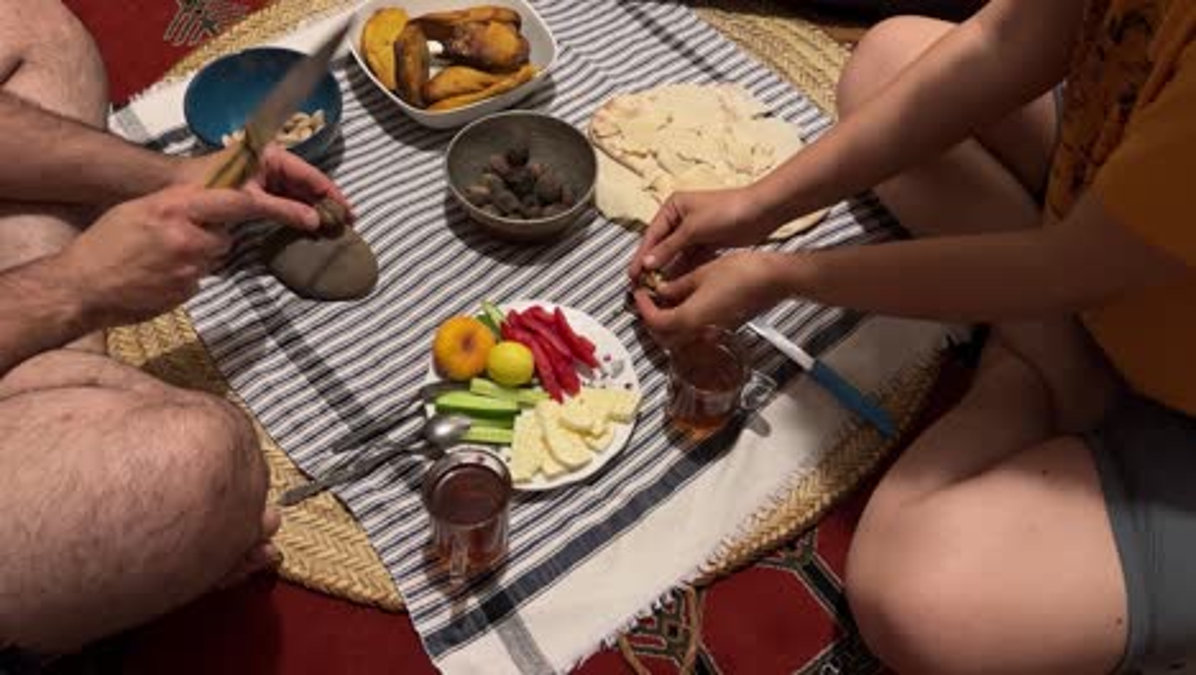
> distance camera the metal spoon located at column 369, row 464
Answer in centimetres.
About 172.7 cm
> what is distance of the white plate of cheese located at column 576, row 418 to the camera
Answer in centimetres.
About 172.4 cm
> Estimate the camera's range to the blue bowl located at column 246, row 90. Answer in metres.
About 1.960 m
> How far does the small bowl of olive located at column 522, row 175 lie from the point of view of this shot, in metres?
About 1.893 m
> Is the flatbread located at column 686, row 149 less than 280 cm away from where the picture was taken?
Yes
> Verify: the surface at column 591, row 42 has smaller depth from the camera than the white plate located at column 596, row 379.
No
